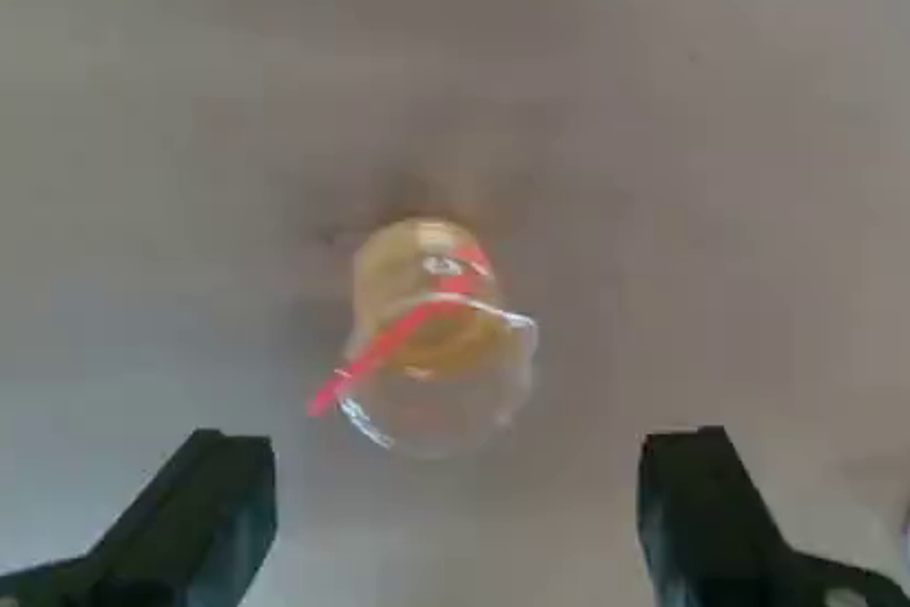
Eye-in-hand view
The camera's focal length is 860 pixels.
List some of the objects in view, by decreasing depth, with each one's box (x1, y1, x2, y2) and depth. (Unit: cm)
clear plastic cup: [312, 219, 538, 459]; 41.0 cm
red straw: [308, 248, 485, 416]; 40.4 cm

